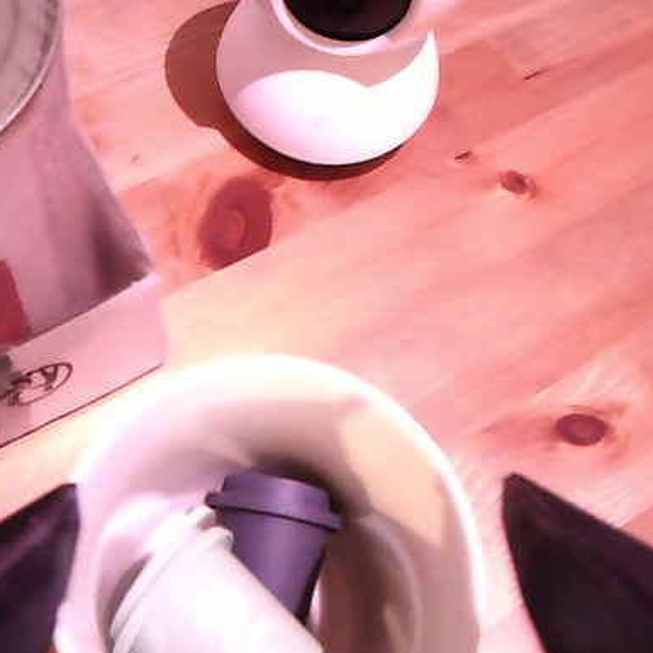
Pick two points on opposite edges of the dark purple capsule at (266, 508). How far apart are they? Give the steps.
True span ≈ 3.0 cm
Edge pixels: (234, 475), (322, 567)
Span in pixels = sqrt((322 - 234)^2 + (567 - 475)^2) = 127 px
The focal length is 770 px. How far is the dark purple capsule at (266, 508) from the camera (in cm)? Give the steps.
Distance from the camera = focal length * true span / span in pixels = 770 * 3.0 / 127 = 18.2 cm
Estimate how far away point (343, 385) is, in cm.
16.7
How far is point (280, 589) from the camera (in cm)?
17.3
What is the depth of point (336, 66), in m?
0.251
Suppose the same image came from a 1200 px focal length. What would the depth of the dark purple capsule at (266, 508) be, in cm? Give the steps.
Distance from the camera = focal length * true span / span in pixels = 1200 * 3.0 / 127 = 28.3 cm
